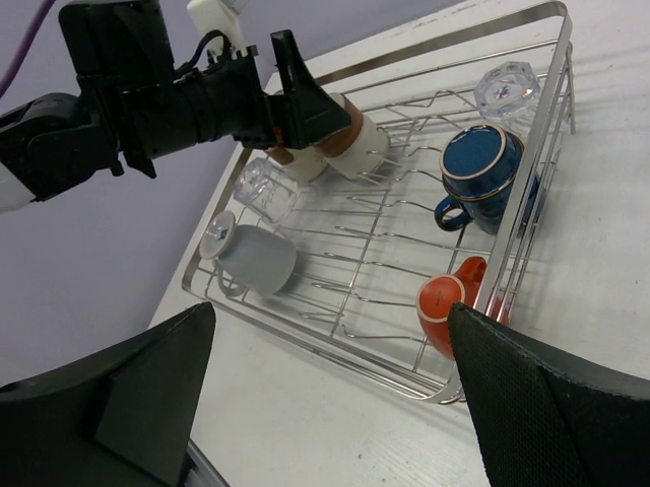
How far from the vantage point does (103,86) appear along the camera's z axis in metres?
0.283

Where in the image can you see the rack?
[335, 350]

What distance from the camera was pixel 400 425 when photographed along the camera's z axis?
353 mm

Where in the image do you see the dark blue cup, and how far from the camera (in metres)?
(482, 172), 0.276 metres

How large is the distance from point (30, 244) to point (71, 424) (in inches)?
31.06

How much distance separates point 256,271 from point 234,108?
0.210m

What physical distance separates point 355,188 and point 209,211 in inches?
16.01

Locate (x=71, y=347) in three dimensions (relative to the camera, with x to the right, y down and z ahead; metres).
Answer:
(-0.497, 0.186, 0.751)

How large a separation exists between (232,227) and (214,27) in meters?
0.204

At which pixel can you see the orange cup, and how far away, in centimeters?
(435, 296), 29.8 centimeters

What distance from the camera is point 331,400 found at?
0.416m

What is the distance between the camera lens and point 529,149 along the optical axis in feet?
0.842

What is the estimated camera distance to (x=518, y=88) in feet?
0.985

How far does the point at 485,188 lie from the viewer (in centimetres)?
28.4

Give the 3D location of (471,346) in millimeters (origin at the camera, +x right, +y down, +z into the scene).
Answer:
(44, 30, 126)

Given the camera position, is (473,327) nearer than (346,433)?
Yes

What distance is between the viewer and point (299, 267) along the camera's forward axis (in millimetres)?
544

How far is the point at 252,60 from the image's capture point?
1.080 ft

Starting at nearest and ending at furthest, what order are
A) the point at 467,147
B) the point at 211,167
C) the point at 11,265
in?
1. the point at 467,147
2. the point at 11,265
3. the point at 211,167

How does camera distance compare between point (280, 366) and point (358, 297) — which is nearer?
point (358, 297)
